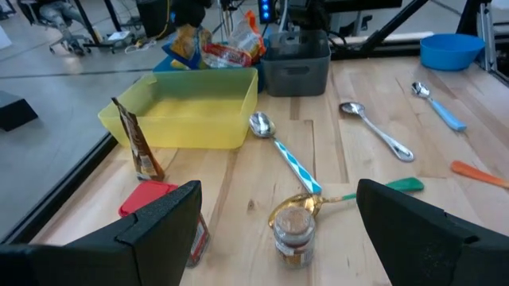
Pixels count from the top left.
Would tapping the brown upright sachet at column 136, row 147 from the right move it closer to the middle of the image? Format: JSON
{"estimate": "no"}
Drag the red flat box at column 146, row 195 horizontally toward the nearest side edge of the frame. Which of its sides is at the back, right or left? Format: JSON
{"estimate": "right"}
